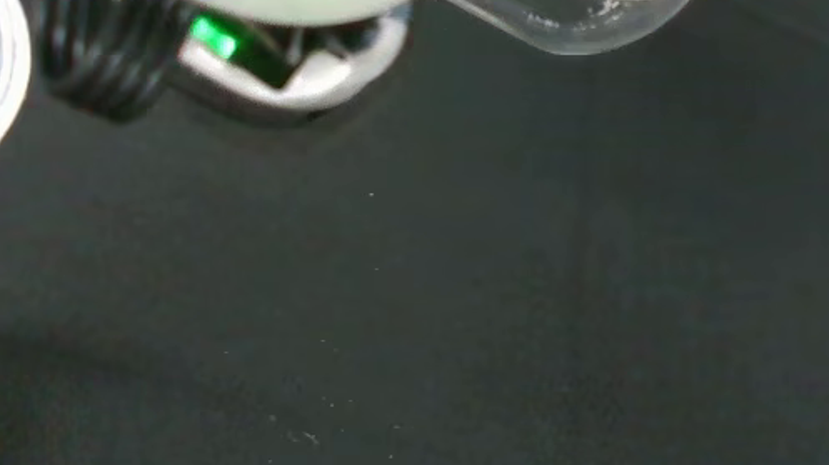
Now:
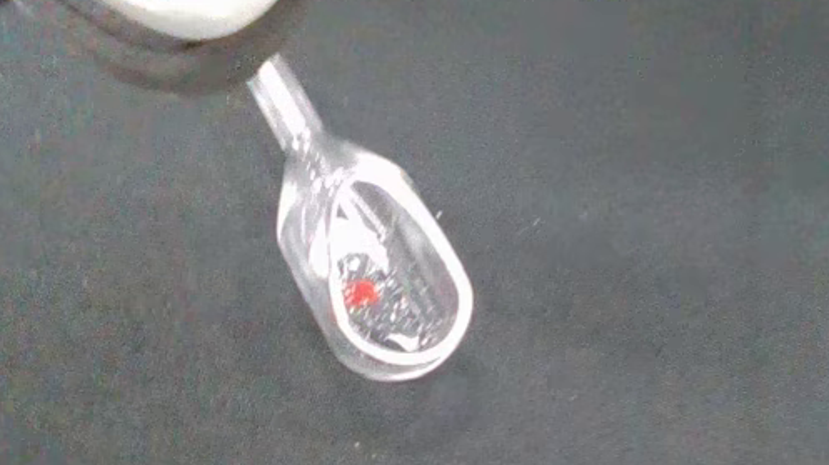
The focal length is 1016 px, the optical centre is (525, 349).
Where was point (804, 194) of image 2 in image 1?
[625, 197]
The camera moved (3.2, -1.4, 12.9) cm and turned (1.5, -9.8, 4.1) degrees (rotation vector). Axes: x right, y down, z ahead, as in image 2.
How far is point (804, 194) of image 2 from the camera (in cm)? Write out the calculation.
In image 1: (625, 197)
Lens distortion: small
Without the rotation = (625, 197) rotated by (-1.5, 9.8, -4.1) degrees = (794, 207)
Shift in y = 207 - 194 = 13 px
Pixels from centre = 207 - 349 = -142 px
Depth = (focal length · move down - pixels from centre · move ahead) / shift = (1016 · (-1.4) - (-142) · 12.9) / 13 = (-1422.4 - (-1831.8)) / 13 = 409.4 / 13 = 31.5 cm
